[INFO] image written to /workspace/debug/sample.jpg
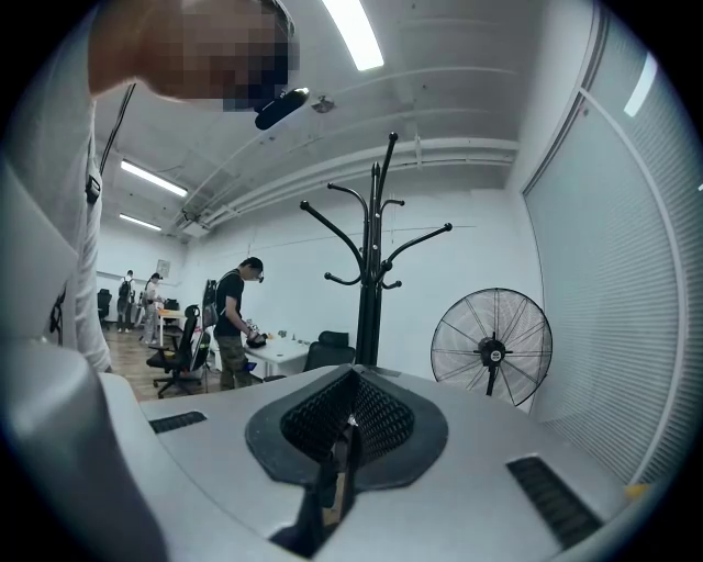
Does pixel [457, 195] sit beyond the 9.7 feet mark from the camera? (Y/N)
N

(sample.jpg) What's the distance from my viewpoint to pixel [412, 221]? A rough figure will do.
Approximately 6 feet.

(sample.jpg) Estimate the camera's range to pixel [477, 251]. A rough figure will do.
Maybe 5 feet.

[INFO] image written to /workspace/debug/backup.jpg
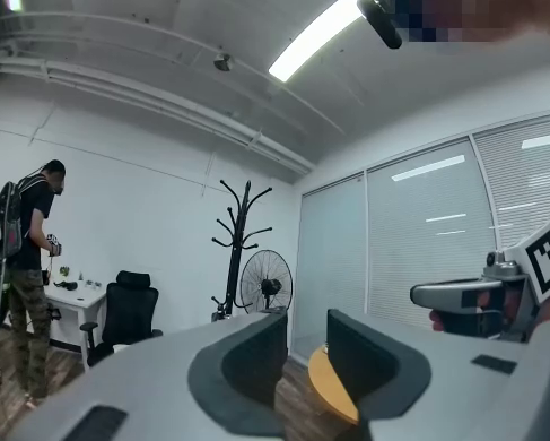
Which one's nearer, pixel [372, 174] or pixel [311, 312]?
Pixel [372, 174] is nearer the lens.

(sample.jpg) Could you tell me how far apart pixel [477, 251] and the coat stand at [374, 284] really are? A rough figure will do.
About 5 feet apart.

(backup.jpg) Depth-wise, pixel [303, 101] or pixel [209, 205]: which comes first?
Should be pixel [303, 101].

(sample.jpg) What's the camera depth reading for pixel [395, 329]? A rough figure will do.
Somewhere near 5 feet.

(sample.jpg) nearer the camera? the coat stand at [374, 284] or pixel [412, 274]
The coat stand at [374, 284] is the nearer one.

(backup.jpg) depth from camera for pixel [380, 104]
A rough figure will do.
About 6 feet from the camera.

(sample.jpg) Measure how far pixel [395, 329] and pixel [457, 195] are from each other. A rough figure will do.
Just about 5 feet.

